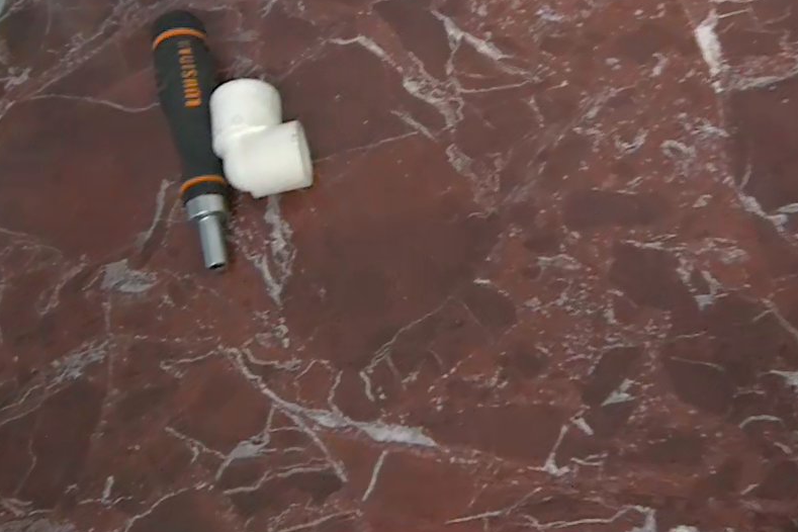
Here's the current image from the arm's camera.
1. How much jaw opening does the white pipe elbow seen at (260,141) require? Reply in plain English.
For the white pipe elbow seen at (260,141), the width is 4.9 centimeters.
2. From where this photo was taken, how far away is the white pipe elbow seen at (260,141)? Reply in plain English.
The z-distance from the camera to the white pipe elbow seen at (260,141) is 35.8 centimeters.
